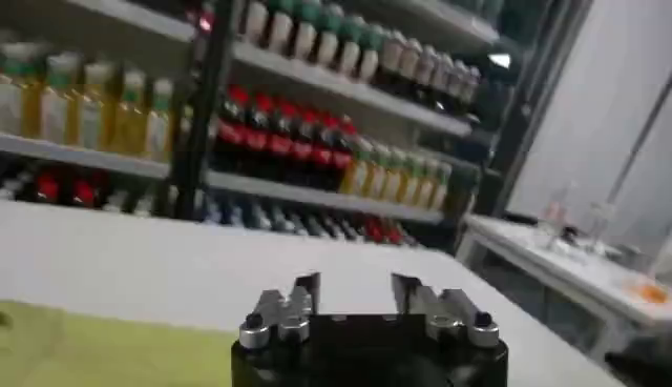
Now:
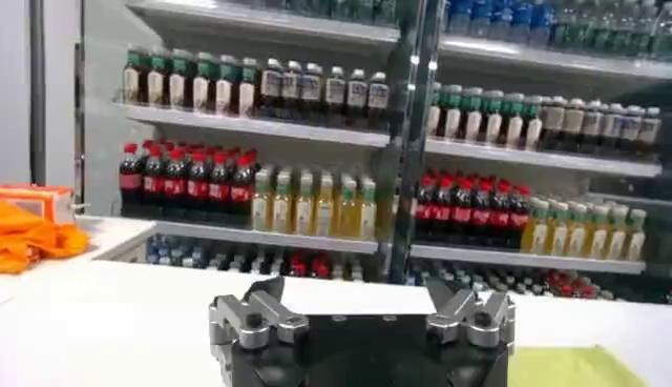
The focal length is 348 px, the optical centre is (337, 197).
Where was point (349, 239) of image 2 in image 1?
[128, 156]
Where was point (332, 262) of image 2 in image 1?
[112, 187]
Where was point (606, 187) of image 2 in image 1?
[429, 142]
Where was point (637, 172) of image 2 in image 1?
[453, 129]
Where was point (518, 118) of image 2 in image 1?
[354, 44]
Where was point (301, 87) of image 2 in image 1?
out of view
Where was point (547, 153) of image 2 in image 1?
[378, 92]
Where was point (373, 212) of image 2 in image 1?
[165, 126]
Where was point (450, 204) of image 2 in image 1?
[268, 131]
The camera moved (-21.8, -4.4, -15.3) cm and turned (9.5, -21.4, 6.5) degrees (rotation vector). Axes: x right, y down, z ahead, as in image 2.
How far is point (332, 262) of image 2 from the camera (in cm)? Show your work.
In image 1: (112, 187)
Lens distortion: small
With the camera's turn undone = (112, 187) rotated by (-9.5, 21.4, -6.5) degrees = (268, 258)
Parallax in x = 268 - 332 = -64 px
Pixels from centre = 268 - 337 = -69 px
Depth = (focal length * move right - pixels from centre * move ahead) / parallax = (348 * (-21.8) - (-69) * (-15.3)) / (-64) = (-7586.4 - 1055.7) / (-64) = -8642.1 / (-64) = 135.0 cm
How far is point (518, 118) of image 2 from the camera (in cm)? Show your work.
In image 1: (354, 44)
Lens distortion: small
With the camera's turn undone = (354, 44) rotated by (-9.5, 21.4, -6.5) degrees = (473, 91)
Parallax in x = 473 - 518 = -45 px
Pixels from centre = 473 - 337 = 136 px
Depth = (focal length * move right - pixels from centre * move ahead) / parallax = (348 * (-21.8) - 136 * (-15.3)) / (-45) = (-7586.4 - (-2080.8)) / (-45) = -5505.6 / (-45) = 122.3 cm
